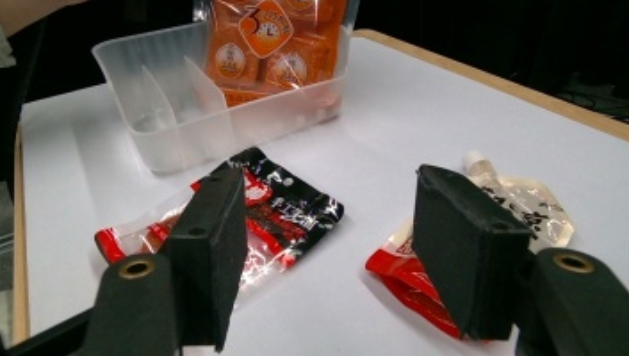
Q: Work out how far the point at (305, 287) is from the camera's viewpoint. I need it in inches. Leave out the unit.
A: 10
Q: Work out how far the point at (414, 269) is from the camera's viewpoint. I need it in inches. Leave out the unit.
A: 9
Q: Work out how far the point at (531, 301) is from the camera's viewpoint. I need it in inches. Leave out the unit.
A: 3
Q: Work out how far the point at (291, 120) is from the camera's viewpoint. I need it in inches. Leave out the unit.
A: 16
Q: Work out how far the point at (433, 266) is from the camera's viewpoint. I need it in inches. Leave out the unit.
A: 4
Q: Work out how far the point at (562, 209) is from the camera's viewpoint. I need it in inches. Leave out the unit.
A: 11
